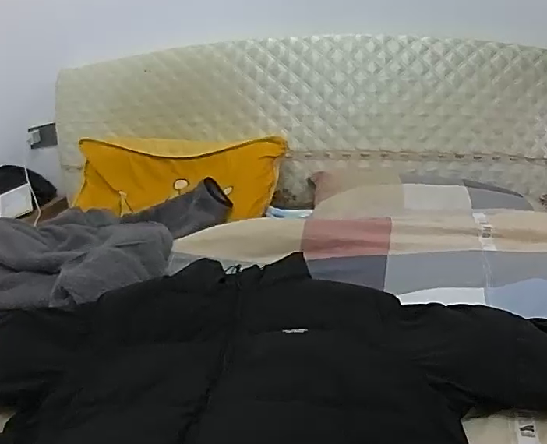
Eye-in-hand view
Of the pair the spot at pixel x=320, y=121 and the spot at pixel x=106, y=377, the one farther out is the spot at pixel x=320, y=121.
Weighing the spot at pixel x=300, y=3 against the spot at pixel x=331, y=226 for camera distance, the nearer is the spot at pixel x=331, y=226.
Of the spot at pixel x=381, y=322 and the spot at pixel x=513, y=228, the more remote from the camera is the spot at pixel x=513, y=228.
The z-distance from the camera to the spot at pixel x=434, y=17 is 1.285 m.
